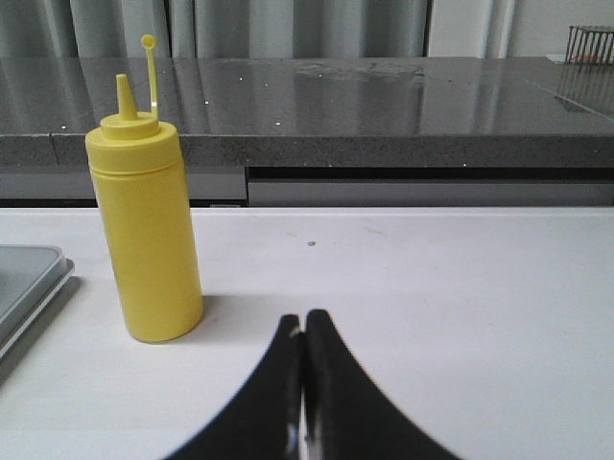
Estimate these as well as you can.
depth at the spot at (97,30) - 1.029 meters
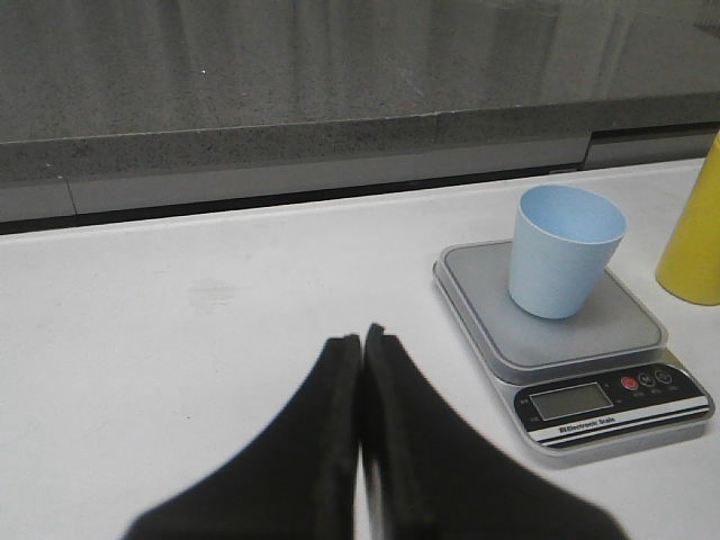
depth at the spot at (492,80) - 0.654 meters
